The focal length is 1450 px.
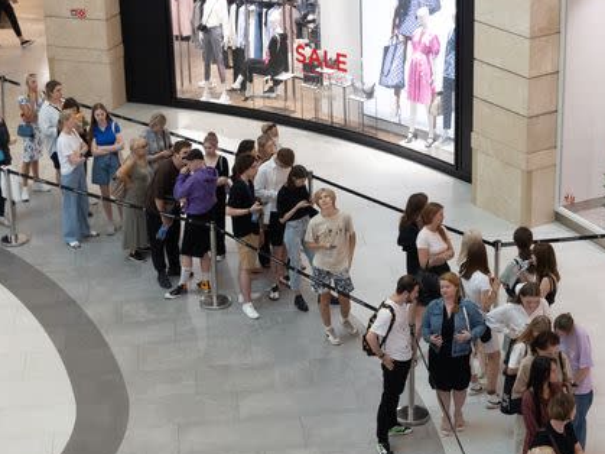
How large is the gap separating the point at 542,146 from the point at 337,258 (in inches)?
150

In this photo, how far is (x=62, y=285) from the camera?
15.1 m

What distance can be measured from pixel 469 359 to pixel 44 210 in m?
6.96

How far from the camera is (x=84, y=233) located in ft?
52.8

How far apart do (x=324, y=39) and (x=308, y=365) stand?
6.78m

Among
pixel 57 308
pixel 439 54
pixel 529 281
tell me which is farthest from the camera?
pixel 439 54

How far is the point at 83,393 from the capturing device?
42.6 ft

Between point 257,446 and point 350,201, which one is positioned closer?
point 257,446

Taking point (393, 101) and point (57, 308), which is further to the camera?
point (393, 101)

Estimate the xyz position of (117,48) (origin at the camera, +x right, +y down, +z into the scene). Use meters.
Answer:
(-2.58, -2.49, 20.22)

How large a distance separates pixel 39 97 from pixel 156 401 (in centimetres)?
665

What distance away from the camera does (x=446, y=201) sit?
55.5ft

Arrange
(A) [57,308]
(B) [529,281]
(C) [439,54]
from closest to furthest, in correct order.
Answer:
(B) [529,281] < (A) [57,308] < (C) [439,54]

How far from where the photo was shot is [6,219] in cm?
1658

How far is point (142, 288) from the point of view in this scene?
14.9 metres

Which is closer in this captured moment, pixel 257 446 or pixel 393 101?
pixel 257 446

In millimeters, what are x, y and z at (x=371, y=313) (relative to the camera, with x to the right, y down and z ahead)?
(686, 849, 14350)

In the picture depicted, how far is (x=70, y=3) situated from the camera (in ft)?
64.9

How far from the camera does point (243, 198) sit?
545 inches

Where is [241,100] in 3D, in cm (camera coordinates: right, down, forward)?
(-85, -176, 2019)

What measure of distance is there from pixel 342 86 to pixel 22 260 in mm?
5342

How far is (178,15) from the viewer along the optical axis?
2012 centimetres

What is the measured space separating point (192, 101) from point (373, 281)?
6390mm
